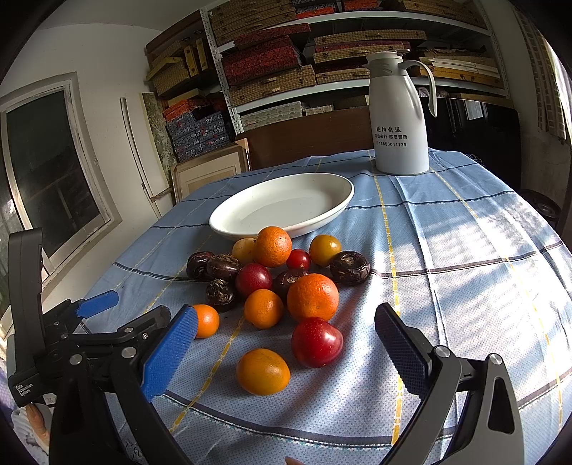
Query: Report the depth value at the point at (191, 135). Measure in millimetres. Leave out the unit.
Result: 1386
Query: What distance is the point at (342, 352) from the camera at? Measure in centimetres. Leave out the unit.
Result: 15.6
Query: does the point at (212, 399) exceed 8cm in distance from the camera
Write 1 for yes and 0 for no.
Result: 1
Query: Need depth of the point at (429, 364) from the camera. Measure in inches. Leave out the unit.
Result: 2.4
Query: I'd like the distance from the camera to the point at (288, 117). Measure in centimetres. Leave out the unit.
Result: 118.5
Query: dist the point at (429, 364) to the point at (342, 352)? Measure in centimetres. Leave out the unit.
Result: 10.4
